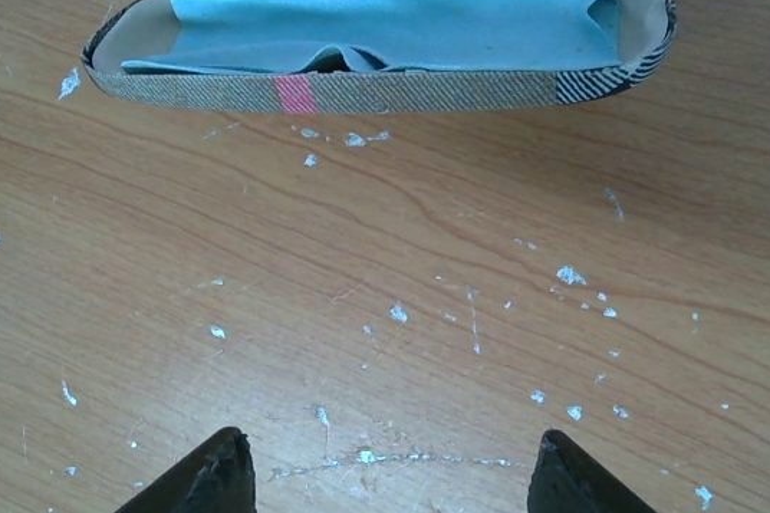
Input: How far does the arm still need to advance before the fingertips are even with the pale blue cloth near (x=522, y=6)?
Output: about 103 mm
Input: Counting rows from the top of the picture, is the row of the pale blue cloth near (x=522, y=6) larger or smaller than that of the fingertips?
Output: smaller
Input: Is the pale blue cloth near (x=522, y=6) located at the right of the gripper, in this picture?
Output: yes
